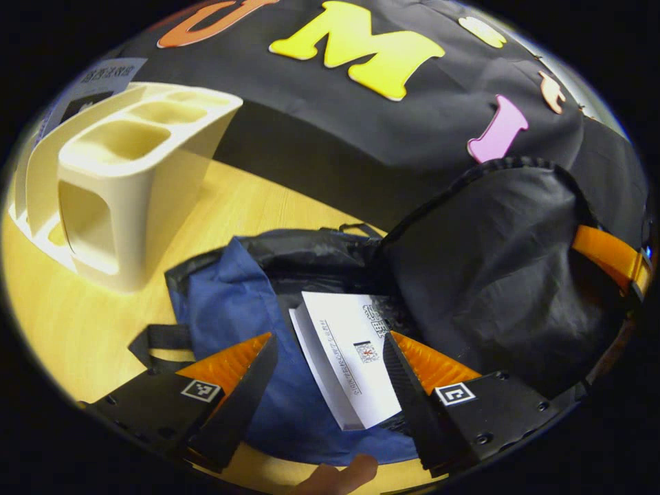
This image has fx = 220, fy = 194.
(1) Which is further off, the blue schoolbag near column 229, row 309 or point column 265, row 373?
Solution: The blue schoolbag near column 229, row 309
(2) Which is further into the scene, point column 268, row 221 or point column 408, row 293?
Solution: Point column 268, row 221
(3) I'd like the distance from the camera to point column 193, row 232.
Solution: 25.7 cm
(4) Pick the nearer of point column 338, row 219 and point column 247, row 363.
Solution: Point column 247, row 363
